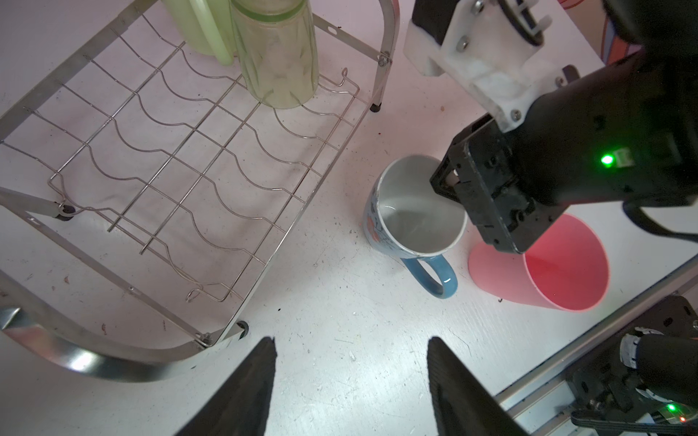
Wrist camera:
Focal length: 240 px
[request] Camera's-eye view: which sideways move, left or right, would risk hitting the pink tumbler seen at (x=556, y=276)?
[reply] right
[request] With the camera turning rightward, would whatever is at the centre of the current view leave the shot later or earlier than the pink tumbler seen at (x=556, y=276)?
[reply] earlier
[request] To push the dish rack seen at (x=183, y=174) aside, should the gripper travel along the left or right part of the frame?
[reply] left
